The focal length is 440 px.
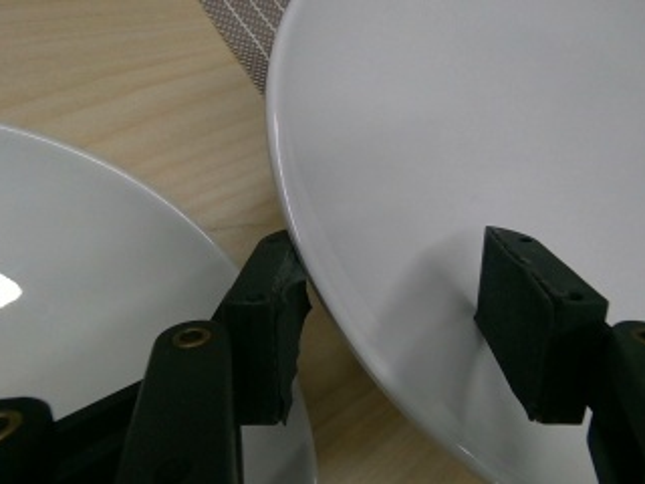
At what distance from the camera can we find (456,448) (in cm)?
7.4

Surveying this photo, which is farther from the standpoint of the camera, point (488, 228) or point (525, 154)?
point (525, 154)

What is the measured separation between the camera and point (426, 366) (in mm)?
82

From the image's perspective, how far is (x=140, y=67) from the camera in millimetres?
183

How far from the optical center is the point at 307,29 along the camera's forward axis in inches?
4.03

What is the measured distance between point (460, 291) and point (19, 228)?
0.120 metres

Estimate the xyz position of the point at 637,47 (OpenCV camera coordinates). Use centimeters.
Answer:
(12.2, -7.6, 15.9)

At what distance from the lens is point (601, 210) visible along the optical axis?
0.132 m

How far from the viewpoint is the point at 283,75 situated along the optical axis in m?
0.096

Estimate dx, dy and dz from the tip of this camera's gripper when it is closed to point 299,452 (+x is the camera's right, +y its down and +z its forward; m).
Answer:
(-0.026, 0.052, 0.011)

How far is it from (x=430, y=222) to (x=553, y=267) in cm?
3.2

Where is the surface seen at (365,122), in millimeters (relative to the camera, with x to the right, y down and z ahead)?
(10, -28, 103)

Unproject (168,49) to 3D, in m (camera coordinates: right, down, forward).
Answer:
(-0.066, -0.083, 0.192)

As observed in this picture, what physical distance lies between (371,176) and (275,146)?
0.076ft

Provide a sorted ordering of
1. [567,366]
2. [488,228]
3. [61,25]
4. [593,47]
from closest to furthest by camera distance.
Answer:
[567,366] → [488,228] → [593,47] → [61,25]

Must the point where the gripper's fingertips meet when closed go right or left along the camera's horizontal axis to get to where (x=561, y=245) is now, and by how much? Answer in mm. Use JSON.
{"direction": "right", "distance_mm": 49}

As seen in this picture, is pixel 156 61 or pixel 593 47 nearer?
pixel 593 47

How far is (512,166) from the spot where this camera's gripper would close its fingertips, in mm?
49

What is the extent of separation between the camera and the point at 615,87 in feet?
0.505

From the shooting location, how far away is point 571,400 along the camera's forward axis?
0.226 feet

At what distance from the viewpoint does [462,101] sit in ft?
0.409

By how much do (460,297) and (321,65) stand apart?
0.062m

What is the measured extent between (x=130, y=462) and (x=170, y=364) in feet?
0.054

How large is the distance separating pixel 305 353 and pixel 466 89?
0.099 meters

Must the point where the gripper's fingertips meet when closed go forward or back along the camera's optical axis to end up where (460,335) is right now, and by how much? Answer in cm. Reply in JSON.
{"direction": "back", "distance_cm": 2.3}

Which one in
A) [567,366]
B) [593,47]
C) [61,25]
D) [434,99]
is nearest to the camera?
[567,366]

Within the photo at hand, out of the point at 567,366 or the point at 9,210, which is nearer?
the point at 567,366
